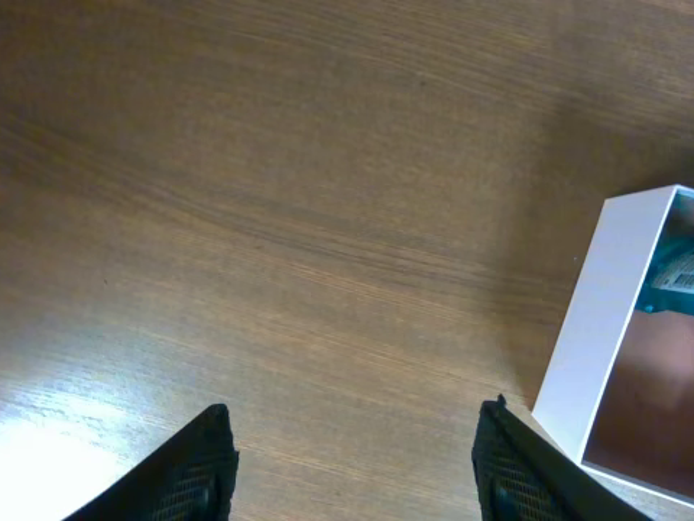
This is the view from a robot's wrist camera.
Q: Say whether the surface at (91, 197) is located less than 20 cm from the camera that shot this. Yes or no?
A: no
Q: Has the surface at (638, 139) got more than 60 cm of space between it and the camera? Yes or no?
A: no
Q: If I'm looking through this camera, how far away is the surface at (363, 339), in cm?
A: 39.8 cm
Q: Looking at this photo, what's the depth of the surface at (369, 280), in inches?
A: 15.6 in
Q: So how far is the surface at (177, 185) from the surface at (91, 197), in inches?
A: 3.1 in
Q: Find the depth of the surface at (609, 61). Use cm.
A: 37.7 cm
